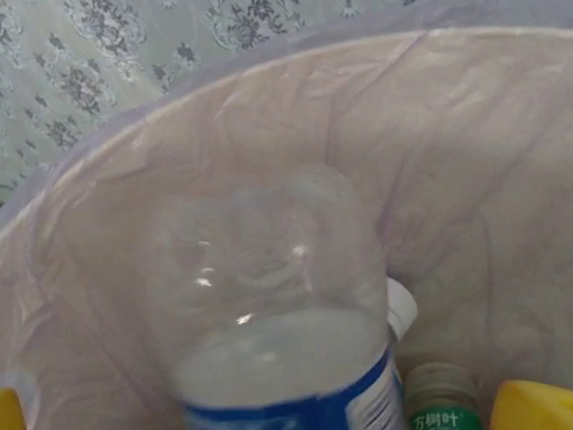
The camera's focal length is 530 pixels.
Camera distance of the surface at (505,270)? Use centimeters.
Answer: 24.3
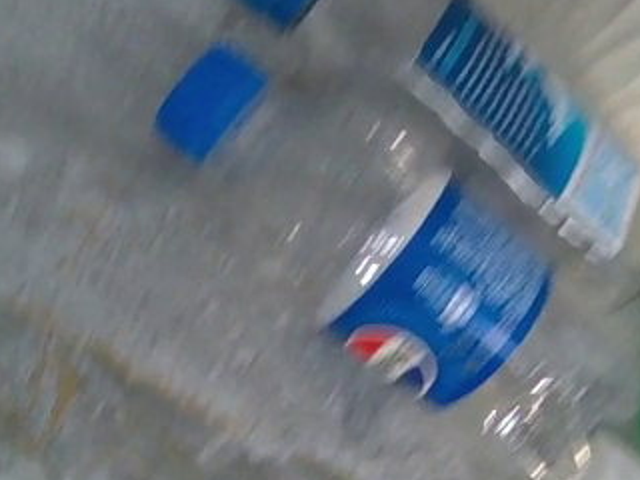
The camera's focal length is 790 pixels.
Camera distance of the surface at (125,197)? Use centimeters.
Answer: 22.9
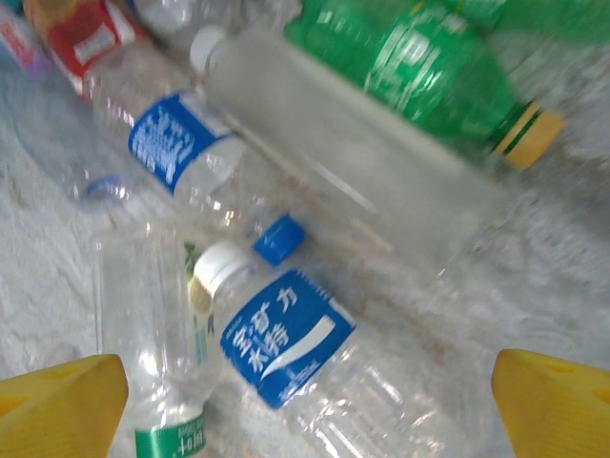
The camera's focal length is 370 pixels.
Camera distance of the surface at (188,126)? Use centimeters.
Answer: 20.7
